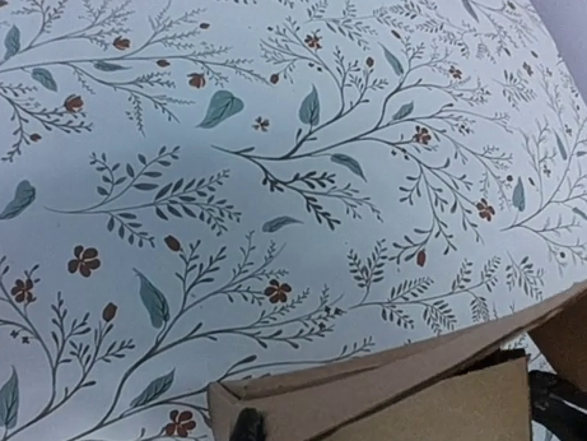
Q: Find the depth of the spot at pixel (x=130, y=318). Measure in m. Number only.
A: 0.205
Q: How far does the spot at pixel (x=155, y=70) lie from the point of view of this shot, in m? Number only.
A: 0.249
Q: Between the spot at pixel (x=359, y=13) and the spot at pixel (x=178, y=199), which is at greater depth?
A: spot at pixel (x=359, y=13)
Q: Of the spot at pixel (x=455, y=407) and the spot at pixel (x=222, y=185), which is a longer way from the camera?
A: spot at pixel (x=222, y=185)
